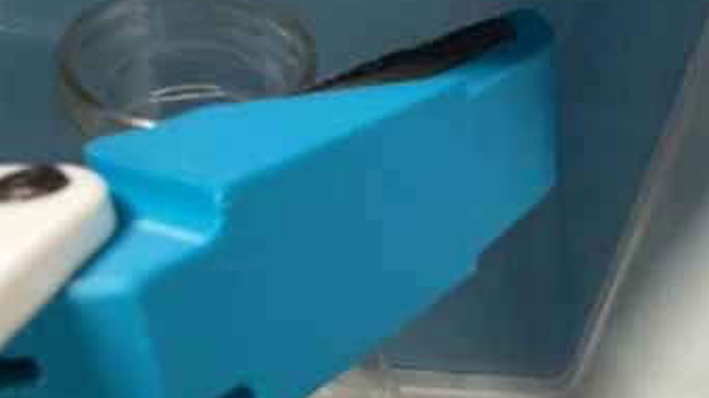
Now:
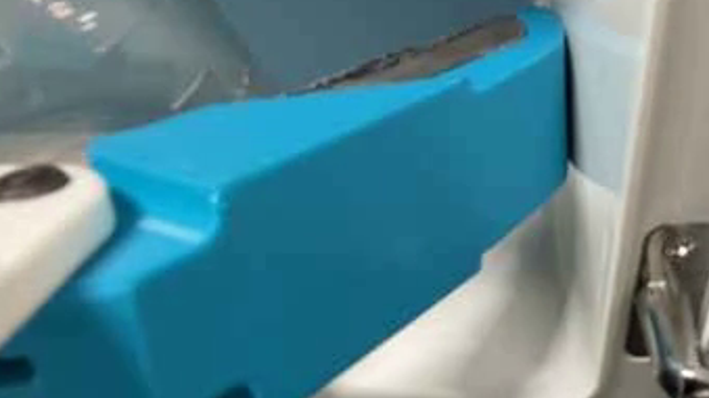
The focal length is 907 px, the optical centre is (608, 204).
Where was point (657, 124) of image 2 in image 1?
out of view
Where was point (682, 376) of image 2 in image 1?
out of view
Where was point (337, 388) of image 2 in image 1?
out of view
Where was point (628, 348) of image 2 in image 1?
out of view
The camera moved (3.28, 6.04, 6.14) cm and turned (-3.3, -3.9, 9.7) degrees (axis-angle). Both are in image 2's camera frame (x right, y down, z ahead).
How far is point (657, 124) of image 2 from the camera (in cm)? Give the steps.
Same point in image 1: out of view, so can't triangulate
Estimated depth ≈ 12.2 cm
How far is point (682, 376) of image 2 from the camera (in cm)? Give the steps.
Same point in image 1: out of view, so can't triangulate
Estimated depth ≈ 13.8 cm
